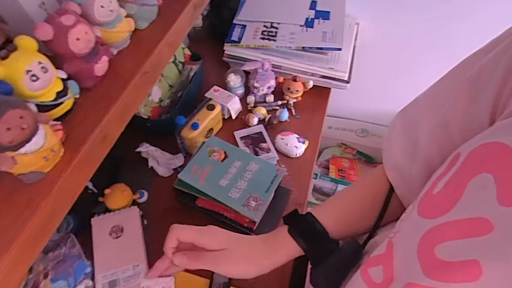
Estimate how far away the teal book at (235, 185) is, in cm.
48.2
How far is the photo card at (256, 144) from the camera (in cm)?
61.8
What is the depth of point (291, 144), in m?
0.61
